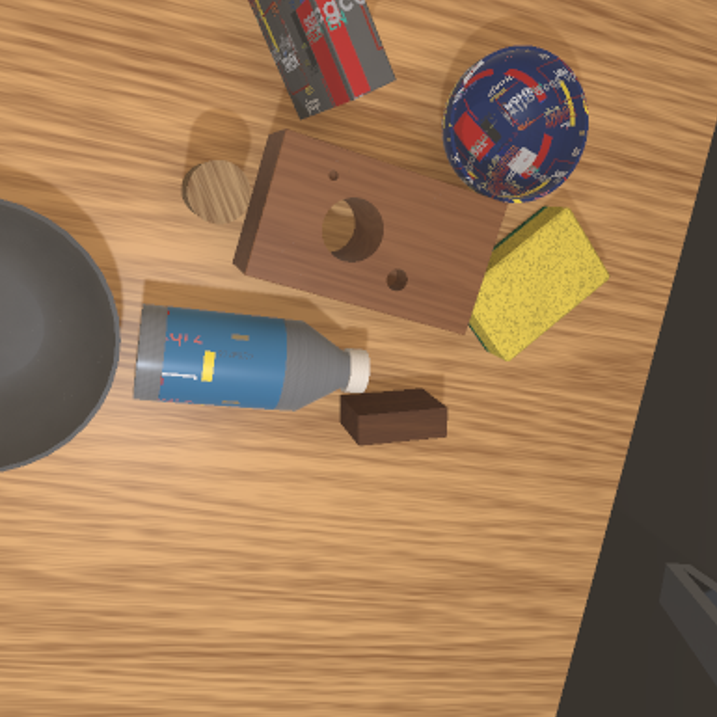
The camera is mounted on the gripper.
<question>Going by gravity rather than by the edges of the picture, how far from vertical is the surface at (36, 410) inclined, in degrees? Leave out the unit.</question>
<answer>49</answer>
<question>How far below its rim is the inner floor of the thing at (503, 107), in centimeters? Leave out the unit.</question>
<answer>4.5</answer>
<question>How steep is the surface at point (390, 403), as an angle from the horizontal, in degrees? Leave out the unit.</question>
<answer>89</answer>
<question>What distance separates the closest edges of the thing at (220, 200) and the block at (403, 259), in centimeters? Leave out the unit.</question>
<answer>1.0</answer>
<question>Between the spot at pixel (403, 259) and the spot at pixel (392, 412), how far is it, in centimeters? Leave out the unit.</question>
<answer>10.7</answer>
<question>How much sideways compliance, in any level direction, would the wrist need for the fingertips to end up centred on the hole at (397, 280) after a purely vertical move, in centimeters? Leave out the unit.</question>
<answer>13.1</answer>
